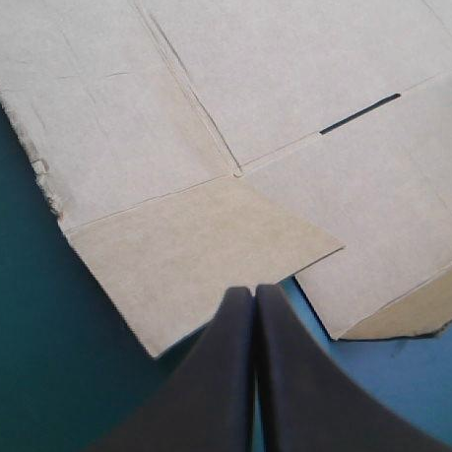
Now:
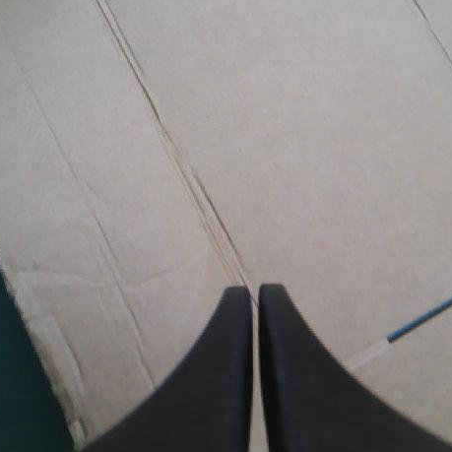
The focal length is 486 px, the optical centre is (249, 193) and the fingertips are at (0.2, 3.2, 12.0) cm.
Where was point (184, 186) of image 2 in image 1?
[140, 21]
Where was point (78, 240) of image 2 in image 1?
[45, 44]
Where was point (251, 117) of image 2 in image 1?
out of view
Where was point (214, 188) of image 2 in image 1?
[167, 26]
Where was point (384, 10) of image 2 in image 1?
out of view
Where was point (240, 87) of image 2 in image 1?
out of view
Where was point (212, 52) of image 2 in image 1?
out of view
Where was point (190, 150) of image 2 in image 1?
out of view
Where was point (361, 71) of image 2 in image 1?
out of view
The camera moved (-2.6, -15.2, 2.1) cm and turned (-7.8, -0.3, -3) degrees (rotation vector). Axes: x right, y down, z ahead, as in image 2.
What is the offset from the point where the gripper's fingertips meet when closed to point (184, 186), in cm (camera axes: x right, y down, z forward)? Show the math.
Match in image 1: (140, 21)
Lens distortion: small
With the camera's turn undone = (140, 21) rotated by (7.8, 0.3, 3) degrees = (148, -63)
Disparity in y = -63 - 186 = -249 px
Pixels from centre = -63 - 193 = -256 px
Depth = (focal length · move down - pixels from centre · move ahead) / disparity = (486 · (-15.2) - (-256) · 2.1) / (-249) = (-7387.2 - (-537.6)) / (-249) = -6849.6 / (-249) = 27.5 cm
Right of the camera = (x - centre x) · depth / focal length = (184 - 249) · 27.5 / 486 = -3.7 cm
Down from the camera = (y - centre y) · depth / focal length = (186 - 193) · 27.5 / 486 = -0.4 cm
From the fingertips = (right, down, depth) - fingertips = (-3.7, -0.4, 27.5) - (0.2, 3.2, 12.0) = (-3.9, -3.6, 15.5) cm
If I closed now, would that point be between the fingertips? no
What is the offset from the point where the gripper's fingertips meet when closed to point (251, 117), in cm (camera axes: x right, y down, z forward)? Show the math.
Match in image 1: out of view, so can't triangulate
Depth by eye ≈ 28.3 cm
Right of the camera = (x - centre x) · depth / focal length = (251 - 249) · 28.3 / 486 = 0.1 cm
Down from the camera = (y - centre y) · depth / focal length = (117 - 193) · 28.3 / 486 = -4.4 cm
From the fingertips = (right, down, depth) - fingertips = (0.1, -4.4, 28.3) - (0.2, 3.2, 12.0) = (-0.1, -7.6, 16.3) cm
If I closed now, would that point be between the fingertips? no
